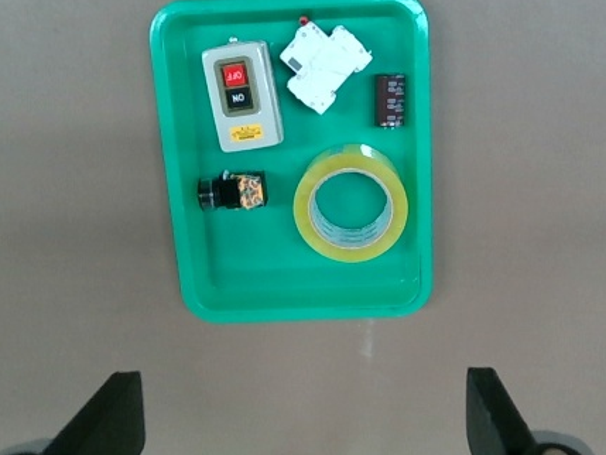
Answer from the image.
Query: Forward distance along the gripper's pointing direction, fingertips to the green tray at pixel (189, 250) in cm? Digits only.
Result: 39.8
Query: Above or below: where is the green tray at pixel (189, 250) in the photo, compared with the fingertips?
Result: above
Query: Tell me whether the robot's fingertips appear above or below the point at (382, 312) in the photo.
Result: below
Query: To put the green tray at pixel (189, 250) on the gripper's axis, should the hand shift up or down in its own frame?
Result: down
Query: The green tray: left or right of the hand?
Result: left
